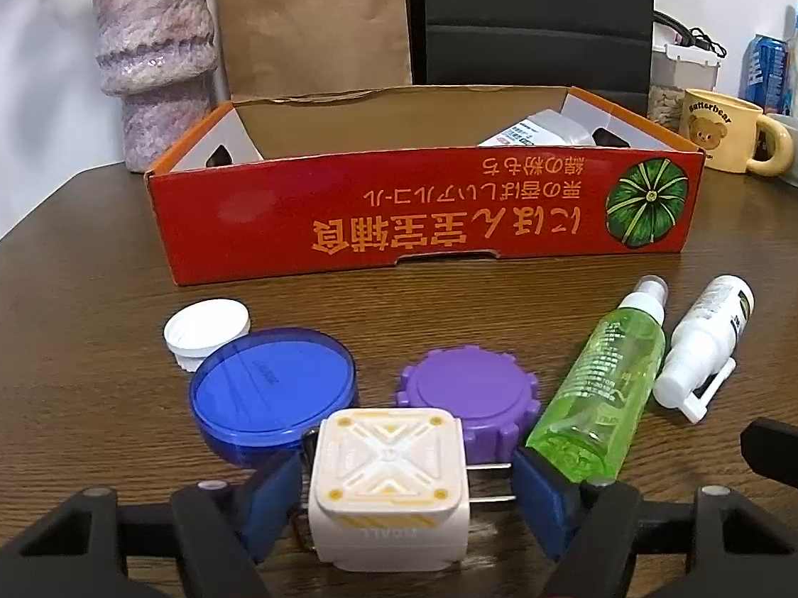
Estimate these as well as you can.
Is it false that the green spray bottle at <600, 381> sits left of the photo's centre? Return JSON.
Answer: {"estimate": "yes"}
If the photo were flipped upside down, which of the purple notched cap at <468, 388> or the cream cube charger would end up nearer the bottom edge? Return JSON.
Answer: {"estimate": "the purple notched cap"}
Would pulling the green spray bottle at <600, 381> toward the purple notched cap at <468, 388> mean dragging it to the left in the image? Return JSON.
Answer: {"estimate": "yes"}
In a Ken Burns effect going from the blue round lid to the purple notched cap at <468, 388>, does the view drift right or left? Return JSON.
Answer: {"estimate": "right"}
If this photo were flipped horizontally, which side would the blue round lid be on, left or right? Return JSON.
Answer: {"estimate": "right"}
